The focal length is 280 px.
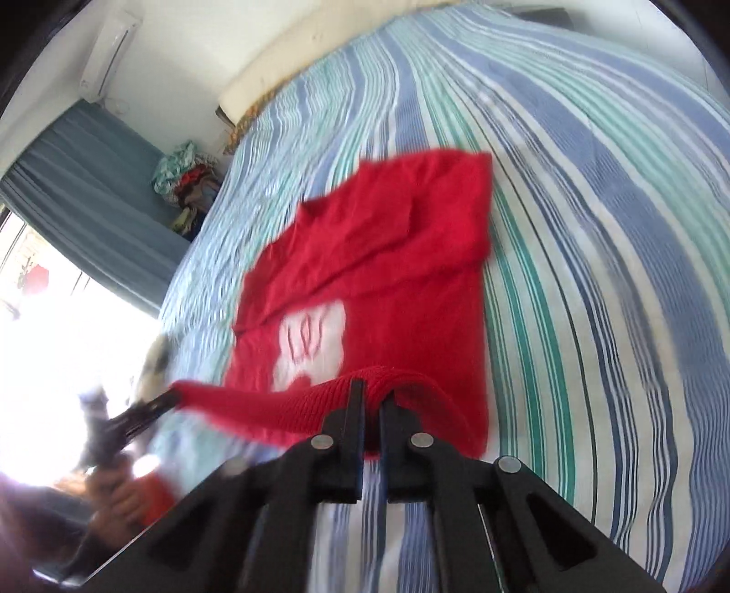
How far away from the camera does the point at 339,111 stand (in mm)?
819

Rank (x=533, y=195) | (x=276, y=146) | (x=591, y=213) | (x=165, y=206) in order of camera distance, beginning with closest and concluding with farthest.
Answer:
1. (x=591, y=213)
2. (x=533, y=195)
3. (x=276, y=146)
4. (x=165, y=206)

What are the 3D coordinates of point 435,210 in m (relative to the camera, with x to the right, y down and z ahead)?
(0.065, -0.098, 0.254)

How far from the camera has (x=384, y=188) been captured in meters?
0.324

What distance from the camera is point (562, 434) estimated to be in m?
0.126

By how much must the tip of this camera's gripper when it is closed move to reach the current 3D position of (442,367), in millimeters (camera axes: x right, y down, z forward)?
(50, 1, 59)

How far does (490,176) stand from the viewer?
0.235 m

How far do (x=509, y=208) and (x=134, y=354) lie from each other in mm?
2381

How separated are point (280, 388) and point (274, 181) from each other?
2.215 ft

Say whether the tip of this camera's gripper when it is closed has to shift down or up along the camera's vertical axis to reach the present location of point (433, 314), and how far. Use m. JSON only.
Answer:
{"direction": "up", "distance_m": 0.035}

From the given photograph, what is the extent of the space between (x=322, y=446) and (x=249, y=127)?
6.302ft

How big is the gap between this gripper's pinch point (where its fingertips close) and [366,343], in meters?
0.108

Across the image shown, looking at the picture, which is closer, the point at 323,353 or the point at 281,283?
the point at 323,353

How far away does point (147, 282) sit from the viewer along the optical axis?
59.39 inches

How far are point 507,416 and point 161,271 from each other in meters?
2.126

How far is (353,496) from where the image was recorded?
0.201ft

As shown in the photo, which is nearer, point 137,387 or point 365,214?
point 365,214

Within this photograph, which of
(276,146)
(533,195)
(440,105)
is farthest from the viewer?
(276,146)

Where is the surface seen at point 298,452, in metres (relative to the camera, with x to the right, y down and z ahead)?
(-0.019, 0.038, 0.069)

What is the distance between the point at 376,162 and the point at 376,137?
0.405 ft

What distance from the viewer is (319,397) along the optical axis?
0.448ft

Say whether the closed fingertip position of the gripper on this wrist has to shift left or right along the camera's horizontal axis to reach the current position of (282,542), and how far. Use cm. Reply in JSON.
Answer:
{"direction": "left", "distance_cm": 1.8}

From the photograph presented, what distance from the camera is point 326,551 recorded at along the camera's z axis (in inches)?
6.77

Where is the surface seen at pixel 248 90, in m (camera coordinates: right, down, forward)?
(-0.750, -1.387, 1.222)

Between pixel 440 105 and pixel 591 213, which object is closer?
pixel 591 213

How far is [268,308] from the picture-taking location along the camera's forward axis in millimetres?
370

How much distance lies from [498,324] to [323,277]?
19.5 centimetres
